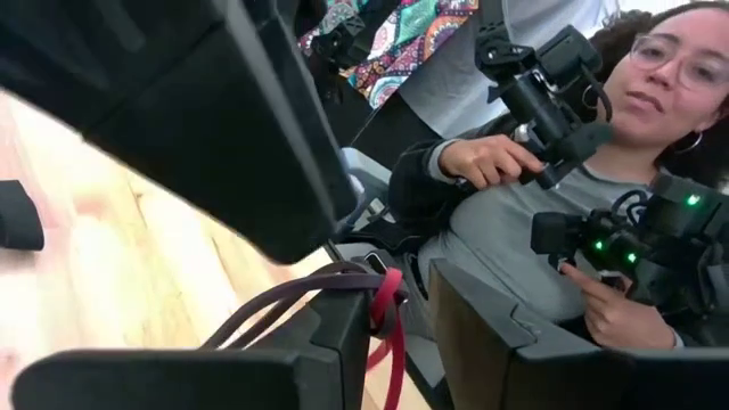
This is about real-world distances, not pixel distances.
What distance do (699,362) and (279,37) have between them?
0.092 metres

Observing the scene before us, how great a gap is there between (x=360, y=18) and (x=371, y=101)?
1.767m

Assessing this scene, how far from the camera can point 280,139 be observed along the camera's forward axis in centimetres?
5.8

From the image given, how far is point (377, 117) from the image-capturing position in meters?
2.517

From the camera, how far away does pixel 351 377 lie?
0.068 metres

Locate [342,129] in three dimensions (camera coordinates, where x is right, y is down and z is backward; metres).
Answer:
(-0.183, -0.569, -2.654)

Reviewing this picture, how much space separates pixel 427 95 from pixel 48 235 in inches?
86.03

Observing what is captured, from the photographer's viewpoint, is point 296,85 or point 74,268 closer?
point 296,85

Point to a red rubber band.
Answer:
(396, 353)

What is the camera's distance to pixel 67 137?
31.7cm

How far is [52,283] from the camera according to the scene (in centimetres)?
23.3

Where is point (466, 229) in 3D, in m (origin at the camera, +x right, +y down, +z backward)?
(0.177, 0.038, -0.664)

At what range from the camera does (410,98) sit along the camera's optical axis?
230.2cm

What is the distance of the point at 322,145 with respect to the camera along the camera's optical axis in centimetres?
8.9

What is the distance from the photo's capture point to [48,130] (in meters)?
0.310

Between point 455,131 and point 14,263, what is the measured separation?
7.023ft

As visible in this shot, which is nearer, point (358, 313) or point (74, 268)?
point (358, 313)

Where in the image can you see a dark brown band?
[285, 302]
